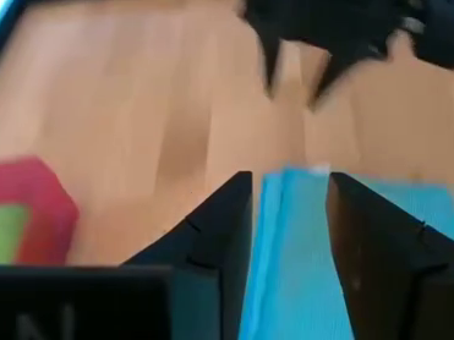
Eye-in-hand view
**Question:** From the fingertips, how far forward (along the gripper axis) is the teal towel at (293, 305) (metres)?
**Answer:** Approx. 0.128 m

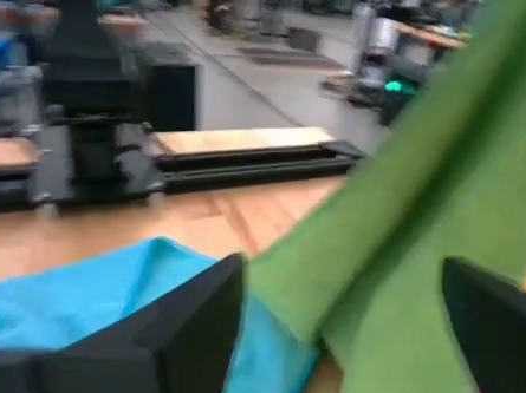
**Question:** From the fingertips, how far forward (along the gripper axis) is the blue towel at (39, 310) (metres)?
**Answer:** Approx. 0.136 m

